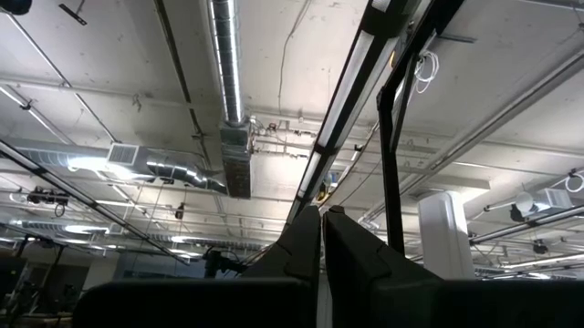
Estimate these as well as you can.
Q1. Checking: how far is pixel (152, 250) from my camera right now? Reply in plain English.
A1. As far as I can tell, pixel (152, 250) is 15.6 ft from the camera.

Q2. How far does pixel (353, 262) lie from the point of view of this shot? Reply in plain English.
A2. Looking through the camera, pixel (353, 262) is about 0.2 ft away.

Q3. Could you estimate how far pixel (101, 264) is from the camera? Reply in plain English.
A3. Seen from the camera, pixel (101, 264) lies at a depth of 15.4 ft.

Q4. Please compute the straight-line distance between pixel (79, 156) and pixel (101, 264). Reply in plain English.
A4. The distance separating pixel (79, 156) and pixel (101, 264) is roughly 8.9 ft.

